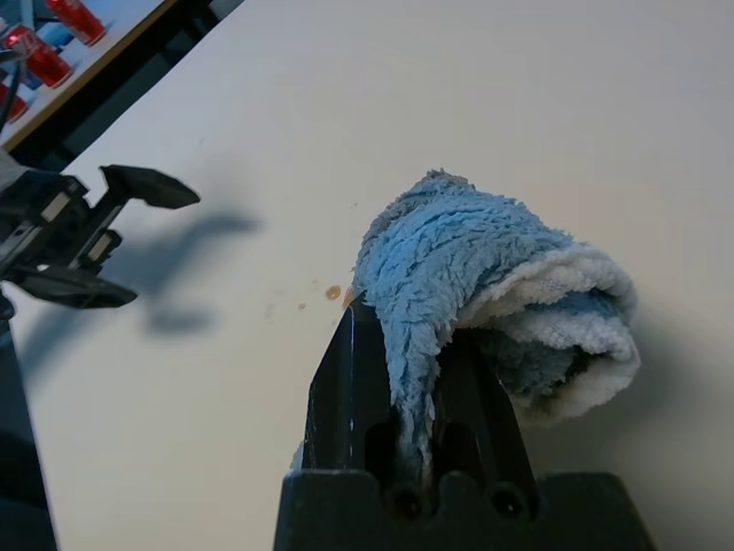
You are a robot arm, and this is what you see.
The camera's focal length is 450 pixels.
Question: Checking: how far is the spot at pixel (362, 462) from my camera right now? No need to be exact.
Answer: roughly 71 millimeters

Question: In terms of distance from the camera, by what margin does the spot at pixel (591, 180) exceed the spot at pixel (526, 263)? No need to be exact.
Answer: roughly 120 millimeters

Question: Compare the spot at pixel (506, 462) with the spot at pixel (314, 90): which one is closer to the camera?
Answer: the spot at pixel (506, 462)

